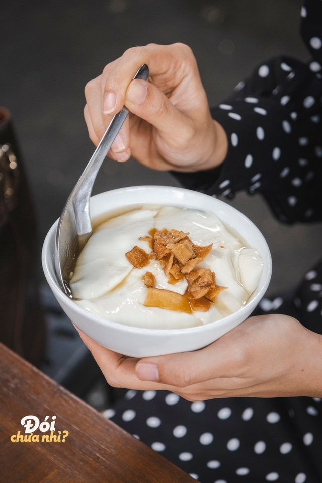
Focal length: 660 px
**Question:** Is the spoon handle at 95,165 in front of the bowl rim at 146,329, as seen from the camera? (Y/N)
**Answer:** N

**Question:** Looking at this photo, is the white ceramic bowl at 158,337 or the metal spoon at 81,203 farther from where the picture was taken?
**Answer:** the metal spoon

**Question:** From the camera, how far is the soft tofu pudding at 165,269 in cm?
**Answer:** about 38.3cm

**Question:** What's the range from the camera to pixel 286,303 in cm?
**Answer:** about 50.9cm

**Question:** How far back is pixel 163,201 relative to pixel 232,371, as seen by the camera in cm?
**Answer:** about 7.4cm

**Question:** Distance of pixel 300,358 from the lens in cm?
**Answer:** about 39.4cm

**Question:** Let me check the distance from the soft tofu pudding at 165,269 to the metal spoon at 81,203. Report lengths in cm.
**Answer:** about 7.3cm

